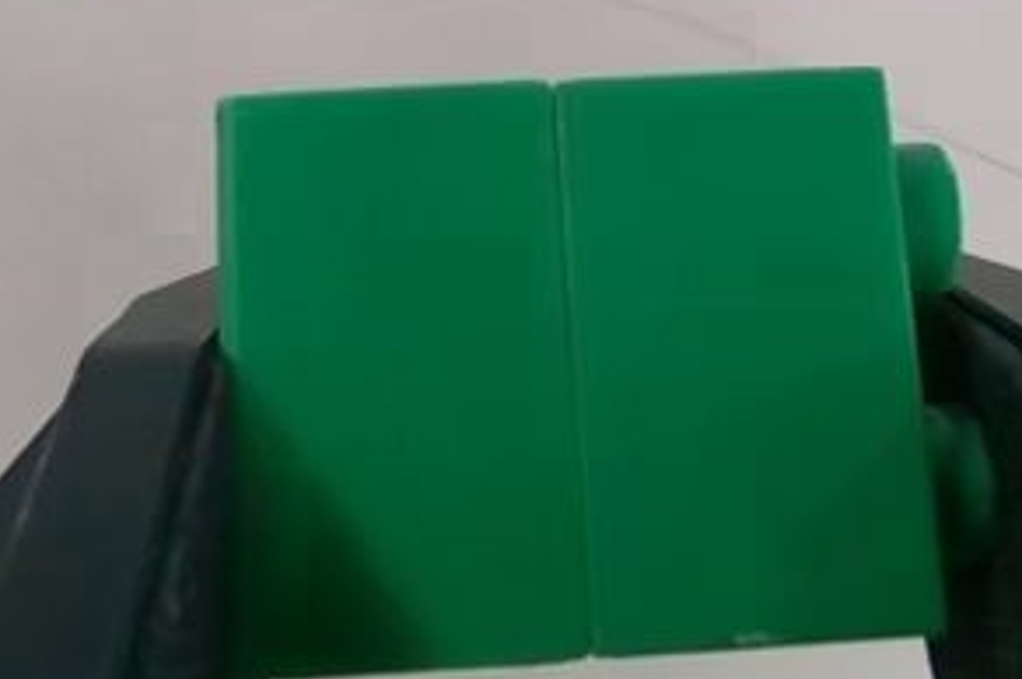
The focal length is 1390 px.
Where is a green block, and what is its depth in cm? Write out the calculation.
Pixel: (397, 320)
Edge pixels: (378, 93), (413, 666)
Size in pixels = √((413 − 378)² + (666 − 93)²) = 574 px
Physical size ≈ 3.2 cm
Depth = focal length × physical size / size in pixels = 1390 × 3.2 / 574 = 7.7 cm
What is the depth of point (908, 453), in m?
0.08
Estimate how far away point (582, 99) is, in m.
0.08
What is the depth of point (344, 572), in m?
0.07
